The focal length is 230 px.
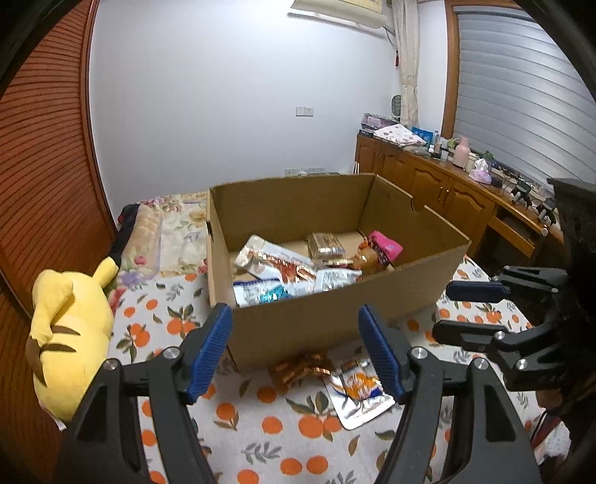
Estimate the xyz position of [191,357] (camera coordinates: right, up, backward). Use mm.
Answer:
(-39, -41, -72)

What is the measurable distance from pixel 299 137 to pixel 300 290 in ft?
6.46

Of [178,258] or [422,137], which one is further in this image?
[422,137]

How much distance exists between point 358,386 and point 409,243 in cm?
23.8

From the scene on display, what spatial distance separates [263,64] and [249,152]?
2.701 feet

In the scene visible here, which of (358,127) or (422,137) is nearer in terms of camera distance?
(422,137)

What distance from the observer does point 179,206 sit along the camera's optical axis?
1080mm

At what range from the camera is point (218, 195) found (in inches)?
13.00

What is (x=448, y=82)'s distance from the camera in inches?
47.90

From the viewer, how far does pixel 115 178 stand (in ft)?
4.98

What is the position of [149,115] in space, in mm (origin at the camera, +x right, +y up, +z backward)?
(-1200, 1076, -1361)

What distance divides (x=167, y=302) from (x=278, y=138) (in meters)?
1.93

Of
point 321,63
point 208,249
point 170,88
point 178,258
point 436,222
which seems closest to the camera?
point 208,249

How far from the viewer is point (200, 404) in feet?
0.60

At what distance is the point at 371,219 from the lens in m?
0.42

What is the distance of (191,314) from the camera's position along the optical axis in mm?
279

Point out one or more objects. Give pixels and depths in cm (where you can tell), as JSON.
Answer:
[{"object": "yellow plush toy", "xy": [71, 327]}, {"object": "copper-coloured wrapper", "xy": [298, 368], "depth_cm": 21.2}, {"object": "silver-and-orange pouch", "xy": [358, 390], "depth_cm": 19.6}, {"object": "bed", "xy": [260, 420], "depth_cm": 17.8}]

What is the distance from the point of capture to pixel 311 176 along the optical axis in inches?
14.46
